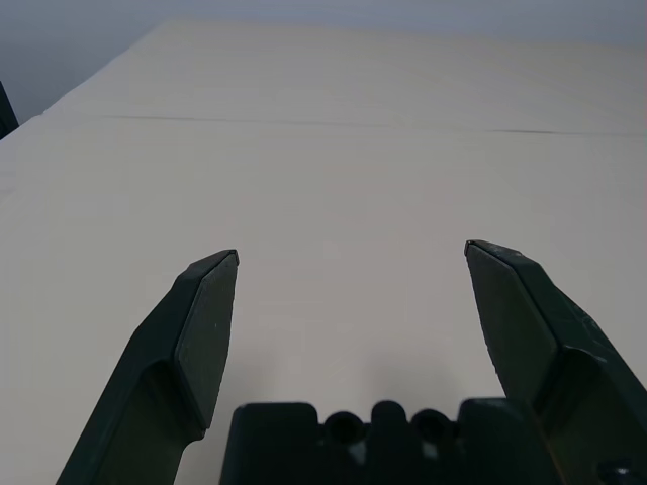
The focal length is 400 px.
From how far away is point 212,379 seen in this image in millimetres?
95

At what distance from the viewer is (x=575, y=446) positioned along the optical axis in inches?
2.87

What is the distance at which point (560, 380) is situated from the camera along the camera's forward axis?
76 millimetres

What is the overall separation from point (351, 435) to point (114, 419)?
0.039m

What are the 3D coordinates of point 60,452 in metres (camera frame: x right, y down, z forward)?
(-0.089, 0.070, 0.132)

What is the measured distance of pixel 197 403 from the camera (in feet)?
0.271

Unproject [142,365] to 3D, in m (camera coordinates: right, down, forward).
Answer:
(-0.034, 0.022, 0.073)

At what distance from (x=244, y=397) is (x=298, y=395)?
2.2cm

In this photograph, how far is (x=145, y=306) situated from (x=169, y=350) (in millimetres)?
124

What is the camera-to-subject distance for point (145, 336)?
8.0 centimetres

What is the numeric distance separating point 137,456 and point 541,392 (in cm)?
7.7

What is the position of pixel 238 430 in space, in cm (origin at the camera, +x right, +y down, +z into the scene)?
(-1.4, 2.9, 6.2)

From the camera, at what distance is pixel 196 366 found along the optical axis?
0.085 meters

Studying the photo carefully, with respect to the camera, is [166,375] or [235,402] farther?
[235,402]

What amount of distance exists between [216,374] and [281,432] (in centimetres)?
4.2

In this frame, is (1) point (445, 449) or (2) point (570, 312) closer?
(1) point (445, 449)

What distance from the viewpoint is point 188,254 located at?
0.221 meters

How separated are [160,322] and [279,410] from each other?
0.035 metres

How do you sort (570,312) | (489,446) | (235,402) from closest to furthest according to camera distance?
(489,446) < (570,312) < (235,402)

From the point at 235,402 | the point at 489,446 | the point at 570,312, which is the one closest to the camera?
the point at 489,446

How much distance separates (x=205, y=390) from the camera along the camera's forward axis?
8.9cm

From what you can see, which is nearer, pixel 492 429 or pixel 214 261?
pixel 492 429

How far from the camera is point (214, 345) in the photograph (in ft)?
0.326
